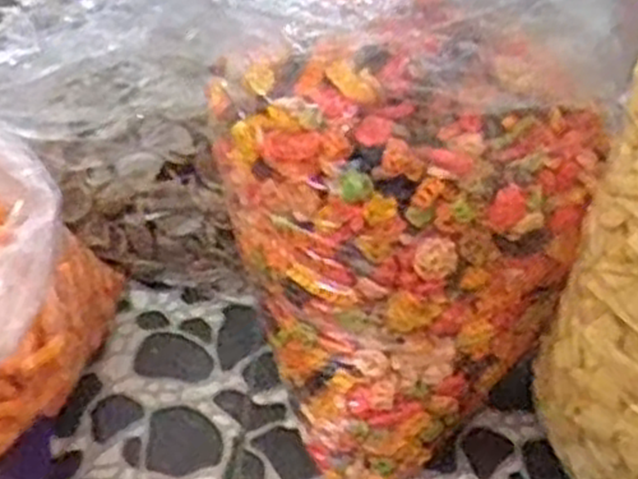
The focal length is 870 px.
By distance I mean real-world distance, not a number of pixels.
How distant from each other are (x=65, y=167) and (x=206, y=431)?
1.134 feet

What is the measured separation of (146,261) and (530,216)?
0.500m

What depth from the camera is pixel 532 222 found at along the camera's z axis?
0.762 metres

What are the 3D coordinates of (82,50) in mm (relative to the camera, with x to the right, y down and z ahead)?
(-258, -206, 950)

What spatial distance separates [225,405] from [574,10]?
0.546m

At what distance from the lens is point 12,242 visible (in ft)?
2.452

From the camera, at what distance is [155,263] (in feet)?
3.475

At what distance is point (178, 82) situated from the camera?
1.056m

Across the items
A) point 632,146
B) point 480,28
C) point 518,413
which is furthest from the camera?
point 518,413

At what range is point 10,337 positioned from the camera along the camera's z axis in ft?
2.323

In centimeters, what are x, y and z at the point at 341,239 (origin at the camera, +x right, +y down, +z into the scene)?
(2.0, 0.0, 77.0)

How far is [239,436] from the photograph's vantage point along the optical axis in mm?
924

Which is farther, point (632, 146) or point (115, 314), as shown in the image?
point (115, 314)

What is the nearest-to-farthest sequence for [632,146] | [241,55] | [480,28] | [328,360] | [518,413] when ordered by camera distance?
[632,146] → [480,28] → [241,55] → [328,360] → [518,413]

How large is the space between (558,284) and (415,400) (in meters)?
0.180

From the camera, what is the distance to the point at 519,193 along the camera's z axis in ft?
2.428

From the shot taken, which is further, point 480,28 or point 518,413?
point 518,413

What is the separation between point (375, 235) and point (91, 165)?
0.413 metres

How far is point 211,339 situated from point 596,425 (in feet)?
1.576

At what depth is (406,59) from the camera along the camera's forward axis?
0.703m

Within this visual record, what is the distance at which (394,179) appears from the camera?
726 millimetres

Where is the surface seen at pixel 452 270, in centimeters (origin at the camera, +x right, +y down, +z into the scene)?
(11.9, 2.7, 77.1)
